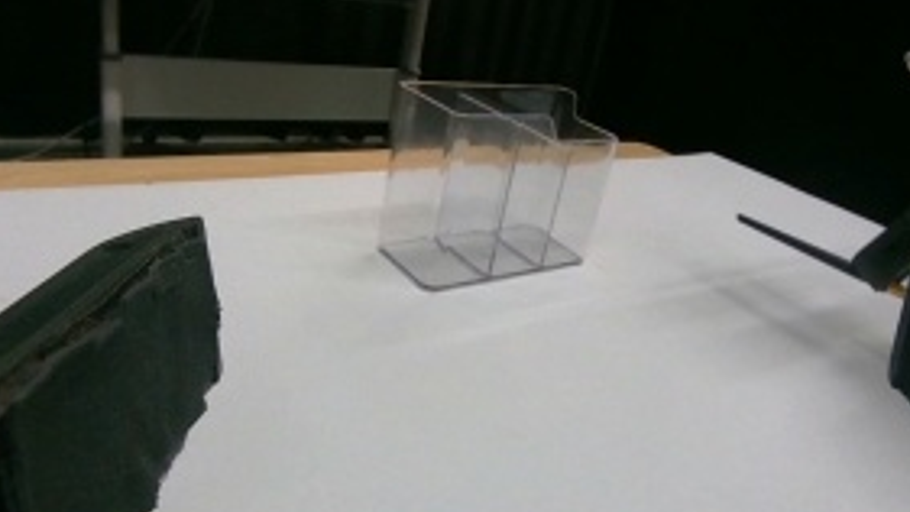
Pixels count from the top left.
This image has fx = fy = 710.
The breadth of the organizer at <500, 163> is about 135 millimetres.
